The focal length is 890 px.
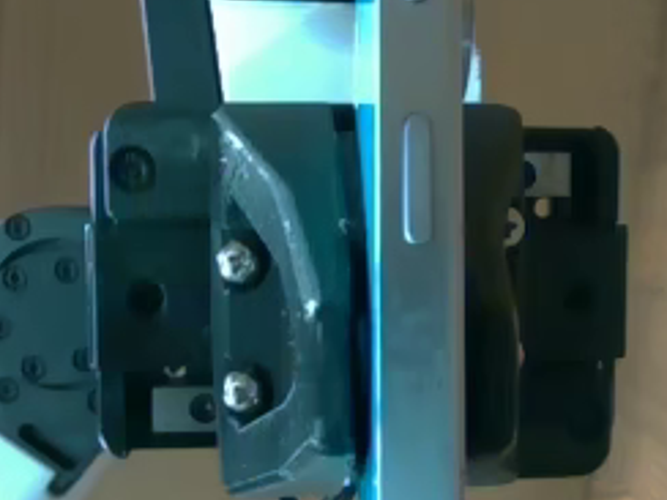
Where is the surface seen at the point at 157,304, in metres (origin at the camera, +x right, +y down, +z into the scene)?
(-0.033, 0.010, 0.173)

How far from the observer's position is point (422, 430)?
0.239 ft

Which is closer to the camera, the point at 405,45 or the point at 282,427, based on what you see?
the point at 405,45

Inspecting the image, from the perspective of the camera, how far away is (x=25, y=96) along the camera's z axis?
0.84m

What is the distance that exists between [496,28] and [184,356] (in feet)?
2.24

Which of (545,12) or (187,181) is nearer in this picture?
(187,181)

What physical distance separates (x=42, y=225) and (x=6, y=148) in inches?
26.07

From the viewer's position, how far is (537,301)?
0.17 meters

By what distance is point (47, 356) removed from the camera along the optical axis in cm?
23.6

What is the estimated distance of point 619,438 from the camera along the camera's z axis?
28.88 inches

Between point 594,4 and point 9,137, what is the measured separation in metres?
0.55

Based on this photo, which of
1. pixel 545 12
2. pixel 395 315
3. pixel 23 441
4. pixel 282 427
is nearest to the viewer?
pixel 395 315

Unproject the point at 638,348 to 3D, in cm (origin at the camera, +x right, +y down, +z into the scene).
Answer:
(25.4, 8.2, 71.3)

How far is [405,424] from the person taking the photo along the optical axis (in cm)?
7.3

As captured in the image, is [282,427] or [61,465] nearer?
[282,427]

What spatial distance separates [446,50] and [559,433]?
106 millimetres

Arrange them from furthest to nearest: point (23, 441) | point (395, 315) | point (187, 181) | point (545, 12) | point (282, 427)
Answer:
point (545, 12) > point (23, 441) > point (187, 181) > point (282, 427) > point (395, 315)

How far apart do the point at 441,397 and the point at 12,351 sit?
0.19 meters

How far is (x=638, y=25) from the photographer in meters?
0.78

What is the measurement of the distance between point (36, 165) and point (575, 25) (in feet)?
1.66

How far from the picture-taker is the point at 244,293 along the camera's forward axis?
147 mm

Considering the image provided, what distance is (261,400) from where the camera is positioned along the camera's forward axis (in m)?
0.14

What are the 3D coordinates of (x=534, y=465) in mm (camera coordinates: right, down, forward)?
(38, 40, 162)
